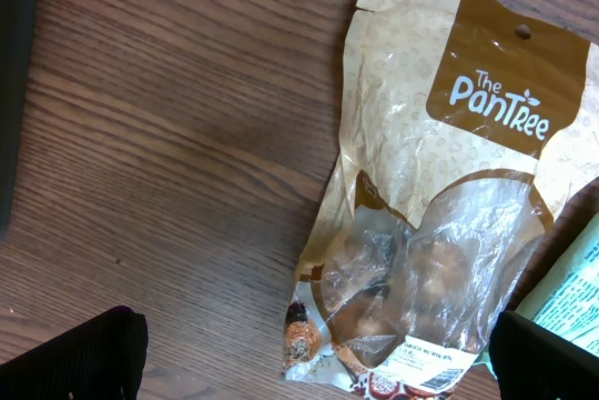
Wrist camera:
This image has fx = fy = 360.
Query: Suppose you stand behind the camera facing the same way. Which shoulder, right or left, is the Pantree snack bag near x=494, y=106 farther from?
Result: left
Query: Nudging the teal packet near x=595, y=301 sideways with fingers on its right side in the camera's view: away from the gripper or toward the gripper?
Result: toward the gripper
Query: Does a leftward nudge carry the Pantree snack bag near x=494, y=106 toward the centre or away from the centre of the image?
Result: toward the centre
